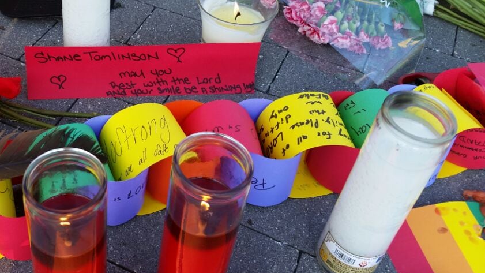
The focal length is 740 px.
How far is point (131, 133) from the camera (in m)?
0.738
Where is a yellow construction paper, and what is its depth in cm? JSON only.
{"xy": [300, 125], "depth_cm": 76.2}
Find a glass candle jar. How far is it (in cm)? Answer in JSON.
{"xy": [385, 182], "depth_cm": 64.9}
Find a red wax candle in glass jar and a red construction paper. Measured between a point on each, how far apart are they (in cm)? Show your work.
Red wax candle in glass jar: pixel (201, 215), depth ≈ 59.0 cm
Red construction paper: pixel (140, 71), depth ≈ 92.5 cm
Gap in the image plane ≈ 13.5 cm
Depth gap = 92.5 - 59.0 = 33.5 cm
Straight-line distance = √(gap in the image plane² + depth gap²) = √(13.5² + 33.5²) = 36.1 cm
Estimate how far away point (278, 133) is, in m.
0.776
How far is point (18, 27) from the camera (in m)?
1.031
